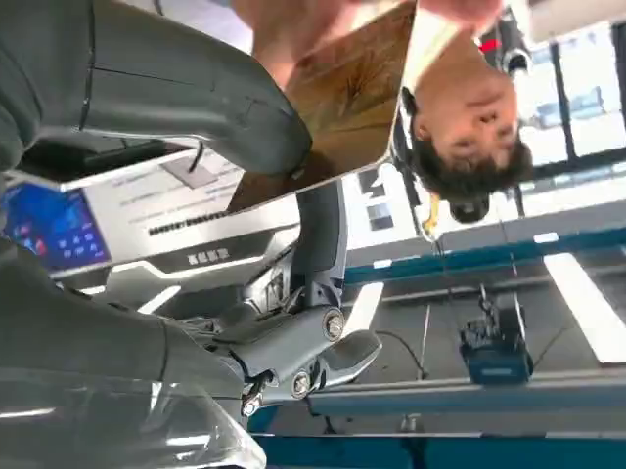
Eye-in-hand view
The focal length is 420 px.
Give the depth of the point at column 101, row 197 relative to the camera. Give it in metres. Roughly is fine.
It's about 5.79 metres away.
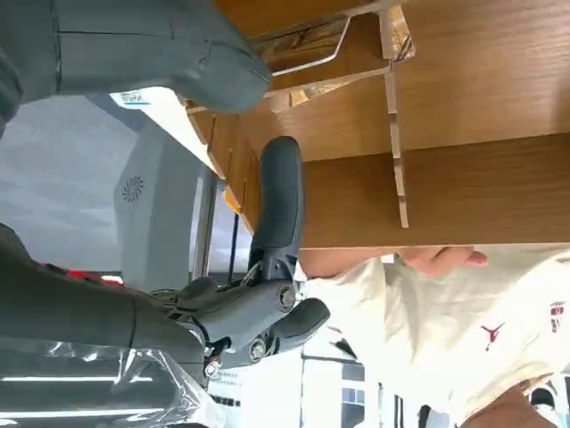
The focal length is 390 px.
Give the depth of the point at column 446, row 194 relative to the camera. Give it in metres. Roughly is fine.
It's about 0.23 metres away.
